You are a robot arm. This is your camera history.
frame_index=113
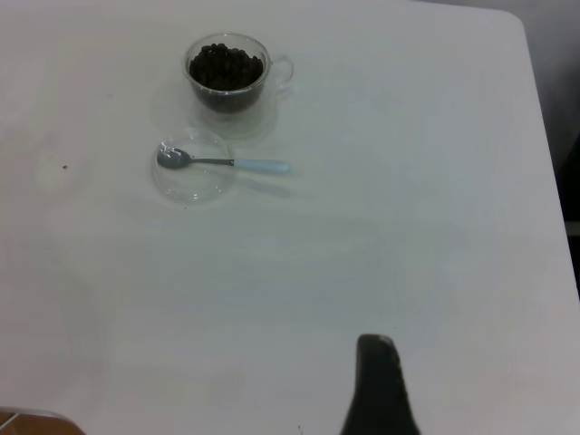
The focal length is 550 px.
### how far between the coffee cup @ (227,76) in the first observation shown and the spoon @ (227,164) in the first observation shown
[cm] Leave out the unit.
8.9

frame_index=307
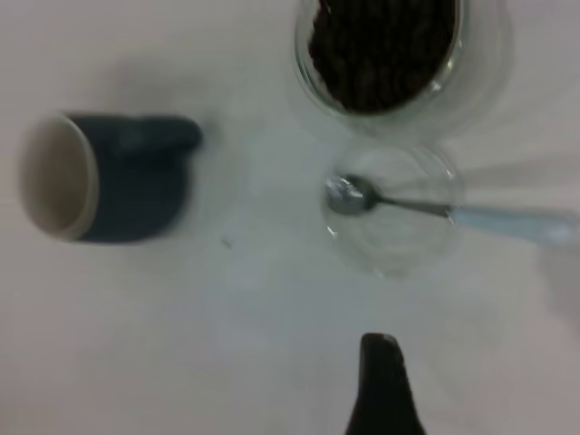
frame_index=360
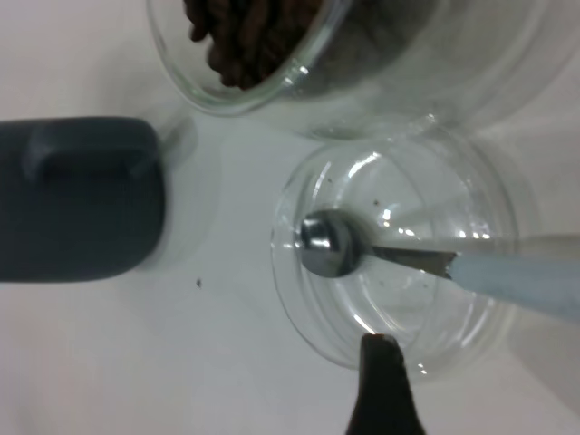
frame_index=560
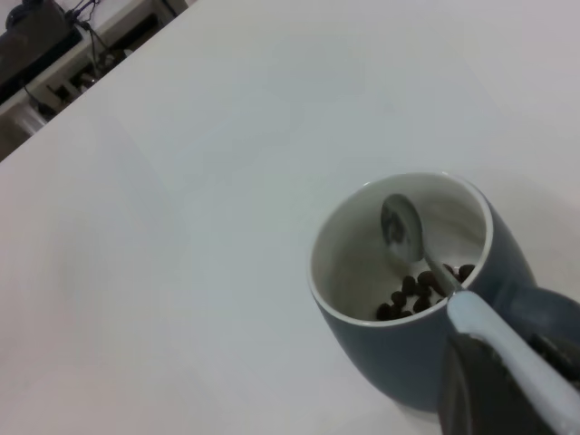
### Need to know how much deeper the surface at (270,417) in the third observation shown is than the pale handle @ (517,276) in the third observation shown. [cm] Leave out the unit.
9.0

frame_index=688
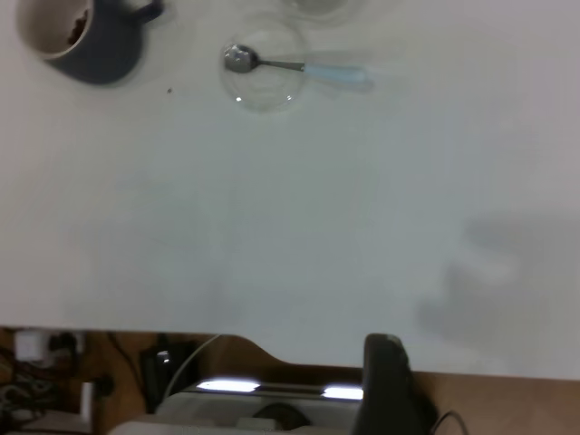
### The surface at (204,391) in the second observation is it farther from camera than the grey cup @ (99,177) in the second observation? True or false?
true

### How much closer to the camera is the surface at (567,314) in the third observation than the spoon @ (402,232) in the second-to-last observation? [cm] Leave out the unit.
9.7

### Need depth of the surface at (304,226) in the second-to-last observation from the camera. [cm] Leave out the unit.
37.6

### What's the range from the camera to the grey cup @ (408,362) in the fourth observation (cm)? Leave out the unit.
21.0

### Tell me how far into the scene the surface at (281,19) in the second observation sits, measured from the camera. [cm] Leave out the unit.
37.3

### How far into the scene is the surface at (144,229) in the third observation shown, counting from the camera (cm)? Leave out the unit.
29.6

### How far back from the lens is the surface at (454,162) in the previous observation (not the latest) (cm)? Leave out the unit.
34.5

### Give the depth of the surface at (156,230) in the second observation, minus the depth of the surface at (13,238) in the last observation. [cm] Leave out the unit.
-19.1

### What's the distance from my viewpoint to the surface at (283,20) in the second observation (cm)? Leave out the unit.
37.2

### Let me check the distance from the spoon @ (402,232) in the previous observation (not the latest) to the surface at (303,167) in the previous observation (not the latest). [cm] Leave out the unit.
18.1

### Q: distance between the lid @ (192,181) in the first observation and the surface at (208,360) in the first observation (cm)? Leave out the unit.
18.6

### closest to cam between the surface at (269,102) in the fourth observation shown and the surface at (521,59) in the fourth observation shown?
surface at (521,59) in the fourth observation shown

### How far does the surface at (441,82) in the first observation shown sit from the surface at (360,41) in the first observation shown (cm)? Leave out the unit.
11.2

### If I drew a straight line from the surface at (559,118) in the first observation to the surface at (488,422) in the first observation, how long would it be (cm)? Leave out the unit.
65.5

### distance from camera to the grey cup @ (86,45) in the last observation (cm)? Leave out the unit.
46.9

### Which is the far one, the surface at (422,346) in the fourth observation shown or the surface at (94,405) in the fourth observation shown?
surface at (94,405) in the fourth observation shown

